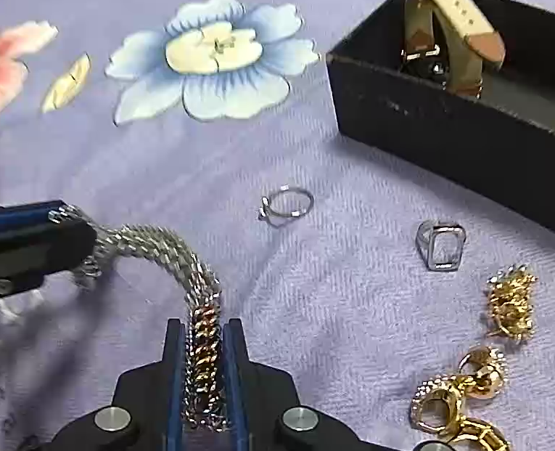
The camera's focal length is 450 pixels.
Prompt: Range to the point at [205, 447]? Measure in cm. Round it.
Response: Maybe 13 cm.

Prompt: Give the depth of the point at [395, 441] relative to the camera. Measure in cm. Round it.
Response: The camera is 12 cm from the point at [395, 441].

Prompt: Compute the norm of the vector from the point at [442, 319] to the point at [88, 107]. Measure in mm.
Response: ~222 mm

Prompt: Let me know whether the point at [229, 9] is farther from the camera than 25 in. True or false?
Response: False.

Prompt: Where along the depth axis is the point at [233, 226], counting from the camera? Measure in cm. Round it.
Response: Maybe 18 cm.

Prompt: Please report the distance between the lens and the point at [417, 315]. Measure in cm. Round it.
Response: The point at [417, 315] sits about 15 cm away.

